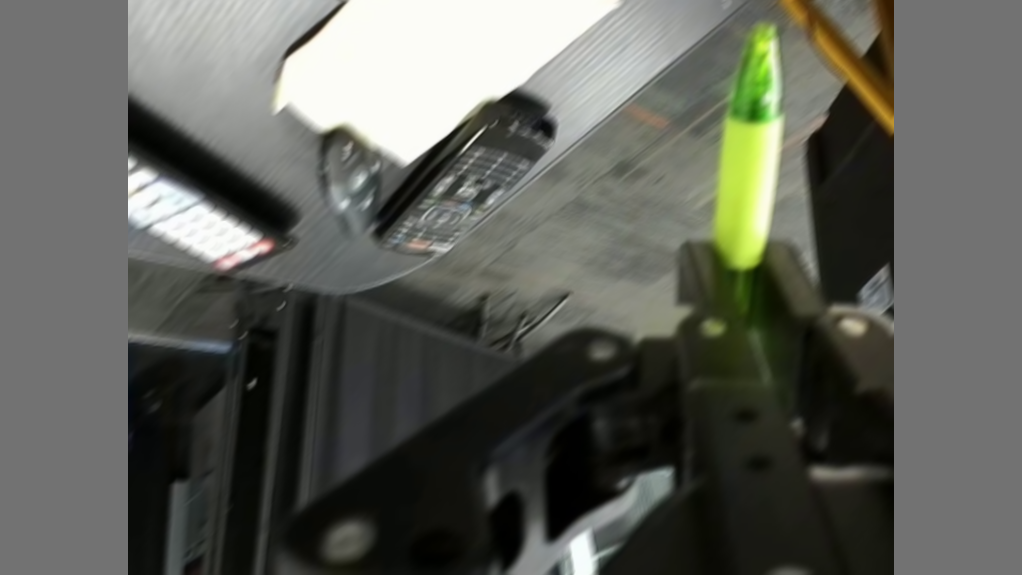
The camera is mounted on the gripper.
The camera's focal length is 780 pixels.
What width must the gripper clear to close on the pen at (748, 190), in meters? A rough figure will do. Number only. 0.01
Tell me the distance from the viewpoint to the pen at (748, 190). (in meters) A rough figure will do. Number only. 0.15
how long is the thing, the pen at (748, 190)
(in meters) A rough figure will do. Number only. 0.05
